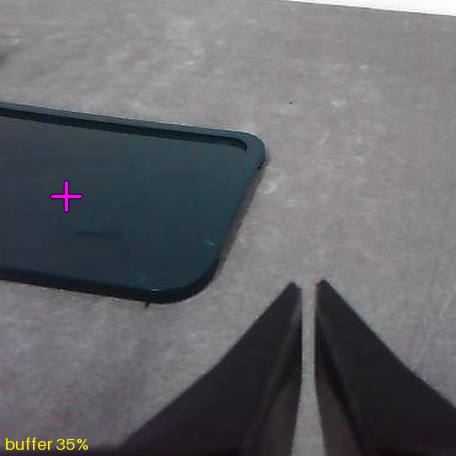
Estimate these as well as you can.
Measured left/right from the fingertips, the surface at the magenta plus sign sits 14.6 centimeters to the left.
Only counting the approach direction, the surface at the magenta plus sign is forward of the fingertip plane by 20.4 centimeters.
